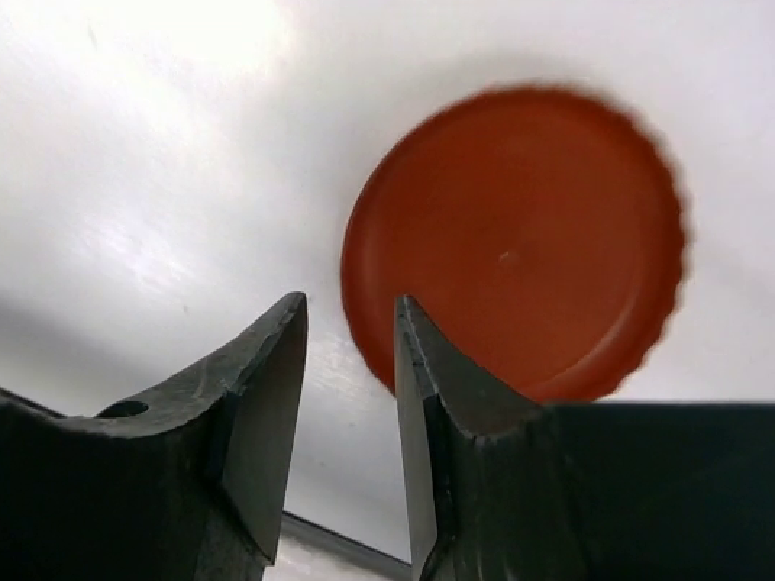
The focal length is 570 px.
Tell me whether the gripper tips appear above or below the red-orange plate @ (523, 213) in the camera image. The gripper tips appear below the red-orange plate @ (523, 213) in the camera image.
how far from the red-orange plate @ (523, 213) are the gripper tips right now 15.7 cm from the fingertips.
